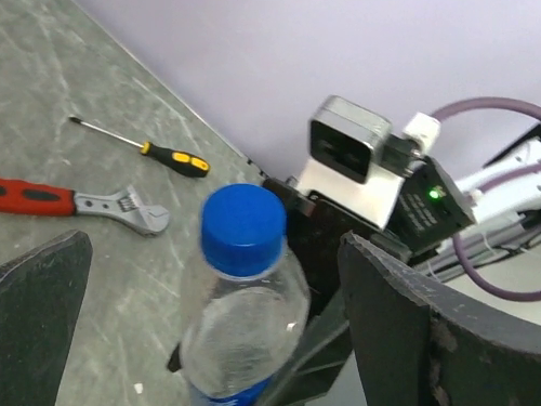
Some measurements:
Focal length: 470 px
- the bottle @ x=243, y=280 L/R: right
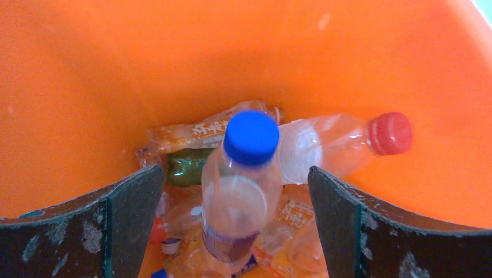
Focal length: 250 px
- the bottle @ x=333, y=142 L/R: right
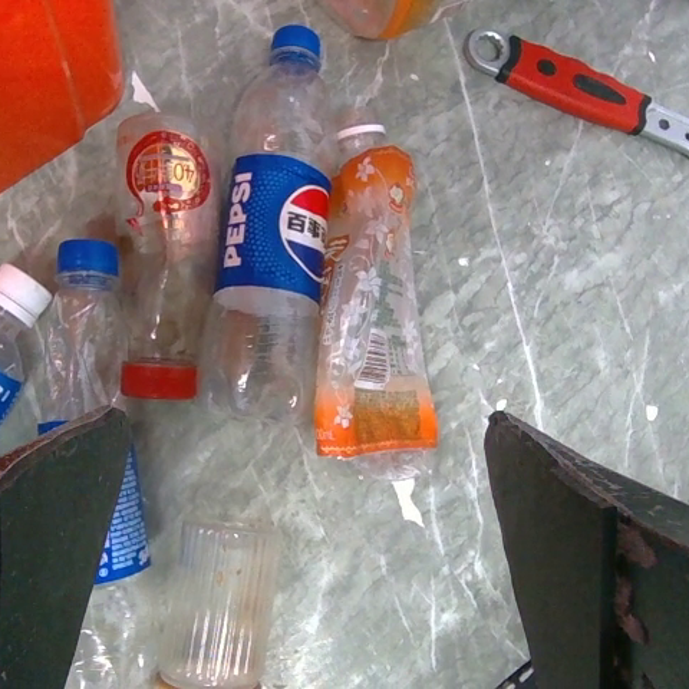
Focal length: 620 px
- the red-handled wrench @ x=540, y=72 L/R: right
